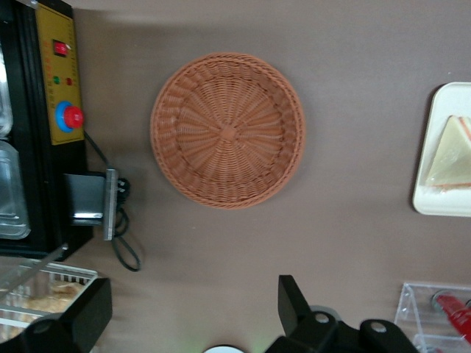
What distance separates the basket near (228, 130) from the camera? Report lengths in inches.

22.9

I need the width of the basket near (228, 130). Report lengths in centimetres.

29.2

